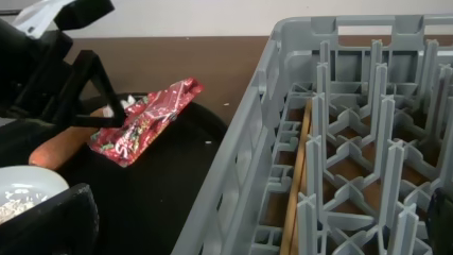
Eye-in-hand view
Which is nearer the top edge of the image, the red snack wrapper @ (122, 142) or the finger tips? The red snack wrapper @ (122, 142) is nearer the top of the image than the finger tips.
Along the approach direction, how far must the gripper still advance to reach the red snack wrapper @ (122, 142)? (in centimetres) Close to 23.3 cm.
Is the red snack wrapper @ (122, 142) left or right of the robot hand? I'd say left.
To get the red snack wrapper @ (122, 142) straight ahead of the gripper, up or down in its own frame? It's down in the gripper's frame.
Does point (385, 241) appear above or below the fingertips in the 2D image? Point (385, 241) appears below the fingertips in the 2D image.
